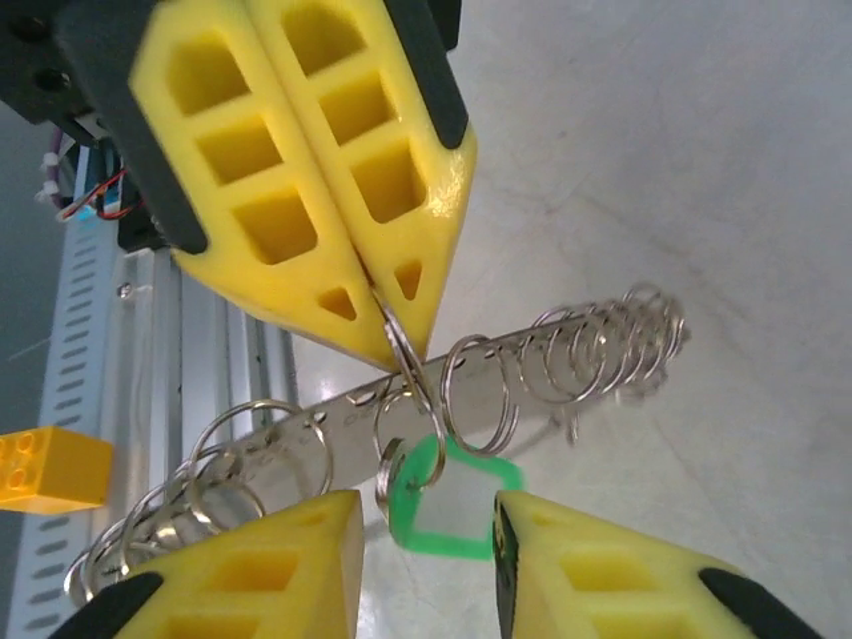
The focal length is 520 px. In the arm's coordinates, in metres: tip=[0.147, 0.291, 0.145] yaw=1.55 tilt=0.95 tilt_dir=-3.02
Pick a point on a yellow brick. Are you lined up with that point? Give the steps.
Yellow brick: pixel (55, 469)
Spot straight below the gripper: (492, 559)
Error right in the image ≈ -0.193 m
Error up in the image ≈ 0.039 m
Image right, in the arm's axes = (cos(yaw), sin(yaw)) = (cos(1.55), sin(1.55)) = (0.021, 1.000)
Image up, in the arm's axes = (-sin(yaw), cos(yaw)) = (-1.000, 0.021)
Move = error right * image right + error up * image up = -0.193 * (0.021, 1.000) + 0.039 * (-1.000, 0.021) = (-0.043, -0.192) m
Target = tip + move = (0.147, 0.291) + (-0.043, -0.192) = (0.104, 0.099) m
Length of the move = sqrt((-0.043)^2 + (-0.192)^2) = 0.197 m
Lined up (within 0.02 m)? 0.197 >= 0.02, so no
